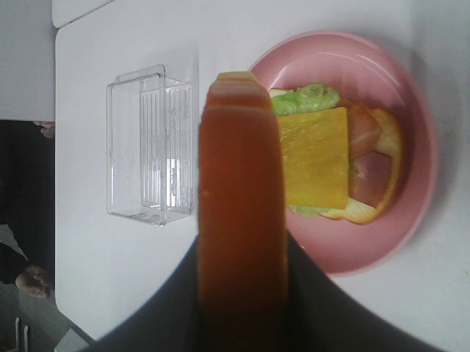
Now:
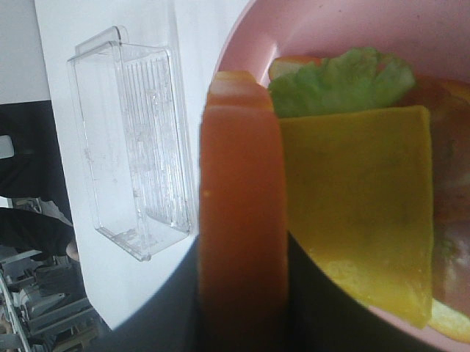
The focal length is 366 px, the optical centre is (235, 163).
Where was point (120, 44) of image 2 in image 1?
[165, 76]
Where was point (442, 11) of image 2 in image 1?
[353, 70]
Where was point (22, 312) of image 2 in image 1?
out of view
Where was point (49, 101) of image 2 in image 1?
[53, 122]
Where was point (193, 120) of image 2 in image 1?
hidden
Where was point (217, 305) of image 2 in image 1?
on the gripper
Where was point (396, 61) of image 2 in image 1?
[332, 90]
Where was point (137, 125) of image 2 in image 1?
[154, 136]
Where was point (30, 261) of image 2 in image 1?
out of view
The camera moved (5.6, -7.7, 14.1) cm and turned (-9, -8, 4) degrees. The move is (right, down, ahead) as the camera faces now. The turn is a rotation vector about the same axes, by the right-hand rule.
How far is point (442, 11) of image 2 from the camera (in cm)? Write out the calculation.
Same point in image 1: (353, 70)
Lens distortion: small
Corrected for the turn = (353, 70) rotated by (9, 8, -4) degrees = (412, -13)
Parallax in x = 412 - 442 = -30 px
Pixels from centre = 412 - 235 = 177 px
Depth = (focal length · move right - pixels from centre · move ahead) / parallax = (366 · 5.6 - 177 · 14.1) / (-30) = (2049.6 - 2495.7) / (-30) = -446.1 / (-30) = 14.9 cm
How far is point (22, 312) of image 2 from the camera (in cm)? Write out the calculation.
Same point in image 1: out of view, so can't triangulate
Depth by eye ≈ 324.9 cm
